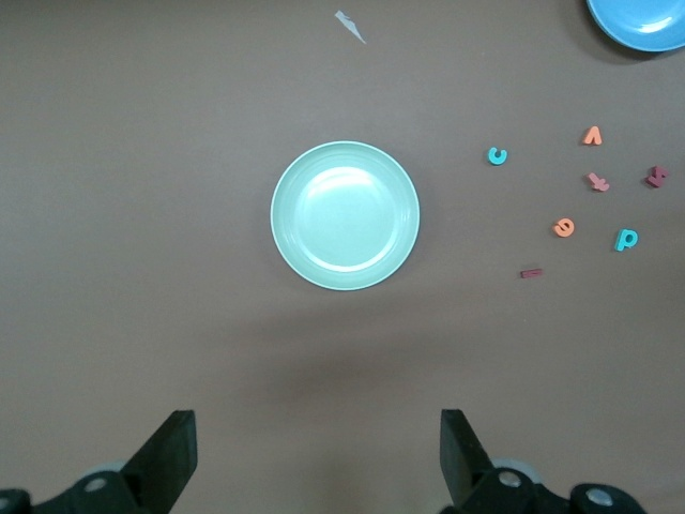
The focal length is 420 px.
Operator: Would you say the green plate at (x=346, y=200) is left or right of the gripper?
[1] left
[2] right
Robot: 2
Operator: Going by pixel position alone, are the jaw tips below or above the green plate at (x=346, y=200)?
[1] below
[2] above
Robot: 1
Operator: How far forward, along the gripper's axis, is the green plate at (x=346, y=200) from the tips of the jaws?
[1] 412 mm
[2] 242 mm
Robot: 1
